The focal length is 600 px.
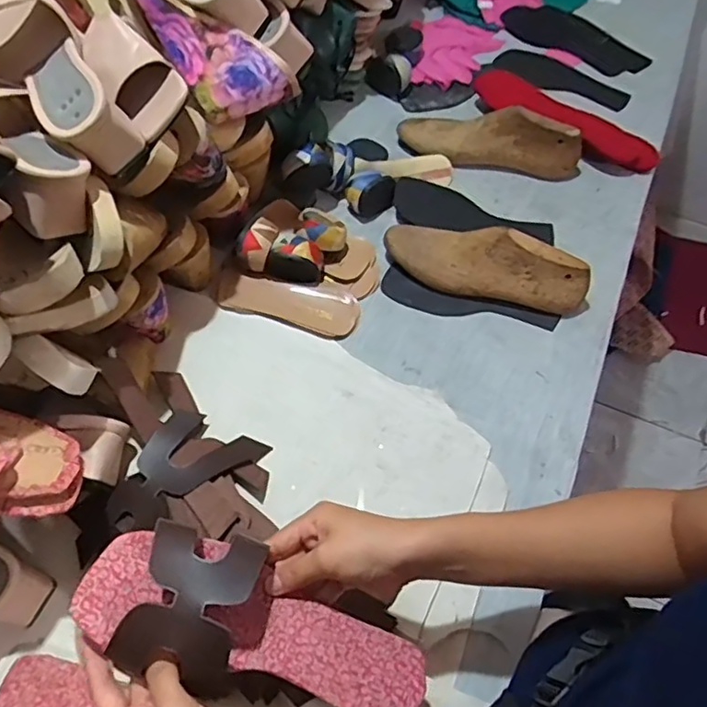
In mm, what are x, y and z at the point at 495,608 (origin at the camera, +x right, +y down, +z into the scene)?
(126, 227, 535)

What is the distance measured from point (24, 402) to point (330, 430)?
11.90 inches

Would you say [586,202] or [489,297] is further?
[586,202]

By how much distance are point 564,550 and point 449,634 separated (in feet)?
0.55

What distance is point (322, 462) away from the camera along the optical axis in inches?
24.13

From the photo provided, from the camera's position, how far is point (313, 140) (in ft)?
2.50

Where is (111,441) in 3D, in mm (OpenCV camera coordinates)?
(-226, 82, 565)

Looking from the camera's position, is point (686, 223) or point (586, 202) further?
point (686, 223)

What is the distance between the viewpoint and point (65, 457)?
480 mm

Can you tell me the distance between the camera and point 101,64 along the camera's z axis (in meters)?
0.52

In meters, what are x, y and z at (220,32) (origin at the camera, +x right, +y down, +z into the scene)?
(-0.134, -0.322, 0.603)

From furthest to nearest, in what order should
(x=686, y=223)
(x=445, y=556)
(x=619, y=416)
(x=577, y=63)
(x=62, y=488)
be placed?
(x=686, y=223) → (x=619, y=416) → (x=577, y=63) → (x=62, y=488) → (x=445, y=556)

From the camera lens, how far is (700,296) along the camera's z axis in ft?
5.48

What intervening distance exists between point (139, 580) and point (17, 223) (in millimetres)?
294

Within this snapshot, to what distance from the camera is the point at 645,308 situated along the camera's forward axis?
1.59 meters

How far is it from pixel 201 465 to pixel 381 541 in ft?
0.78

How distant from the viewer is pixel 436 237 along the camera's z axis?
2.341ft

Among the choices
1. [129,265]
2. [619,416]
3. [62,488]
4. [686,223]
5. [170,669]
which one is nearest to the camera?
[170,669]

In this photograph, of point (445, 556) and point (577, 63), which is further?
point (577, 63)

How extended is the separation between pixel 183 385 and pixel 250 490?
0.468ft

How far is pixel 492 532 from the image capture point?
42.0 cm

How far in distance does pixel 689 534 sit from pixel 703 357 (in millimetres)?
1386

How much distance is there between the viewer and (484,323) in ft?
2.30
